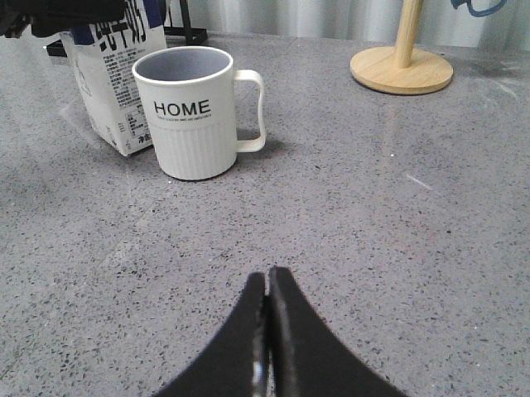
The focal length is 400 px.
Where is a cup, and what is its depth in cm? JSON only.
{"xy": [185, 83], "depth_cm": 28.8}
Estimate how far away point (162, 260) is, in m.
0.29
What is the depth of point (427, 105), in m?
0.45
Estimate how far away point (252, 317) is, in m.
0.09
